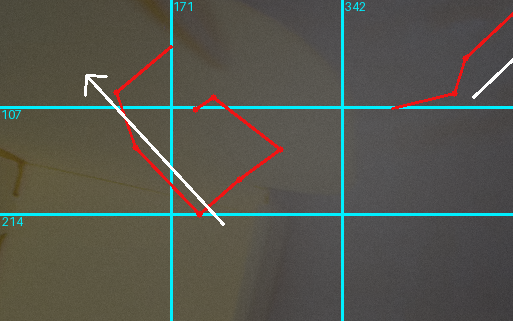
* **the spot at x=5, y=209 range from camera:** 22.7 centimeters
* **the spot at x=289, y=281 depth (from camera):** 18.6 centimeters
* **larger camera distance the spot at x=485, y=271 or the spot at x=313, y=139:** the spot at x=485, y=271
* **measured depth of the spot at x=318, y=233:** 18.8 centimeters
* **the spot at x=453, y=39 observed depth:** 19.5 centimeters
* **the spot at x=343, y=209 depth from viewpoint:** 18.8 centimeters
